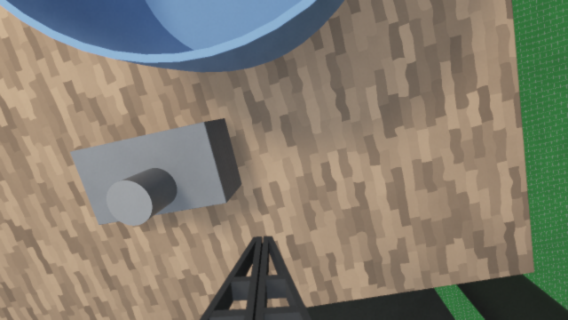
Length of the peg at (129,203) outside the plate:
3.7 cm
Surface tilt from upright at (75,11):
5 degrees
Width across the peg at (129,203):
3.6 cm
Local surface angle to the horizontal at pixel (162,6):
0 degrees
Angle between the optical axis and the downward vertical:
14 degrees
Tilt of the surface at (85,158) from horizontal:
0 degrees
